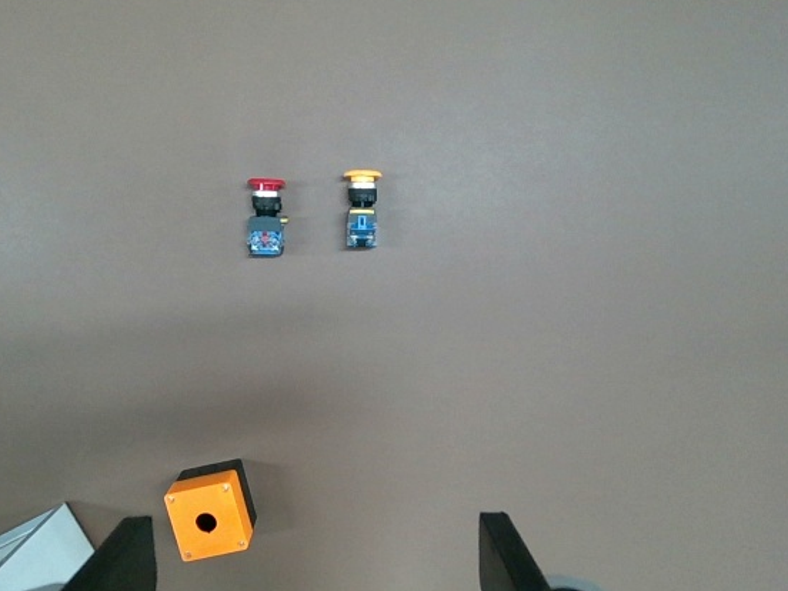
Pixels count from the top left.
Input: What lateral and vertical jog brings the TCP onto the line toward the red cap?
1. right by 8 centimeters, up by 15 centimeters 2. left by 8 centimeters, up by 15 centimeters 3. left by 8 centimeters, down by 15 centimeters 4. right by 8 centimeters, down by 15 centimeters
Output: 2.
Input: How much more forward travel do the fingers need to be level with the red cap?
1. 41 centimeters 2. 165 centimeters 3. 82 centimeters 4. 332 centimeters
Output: 1.
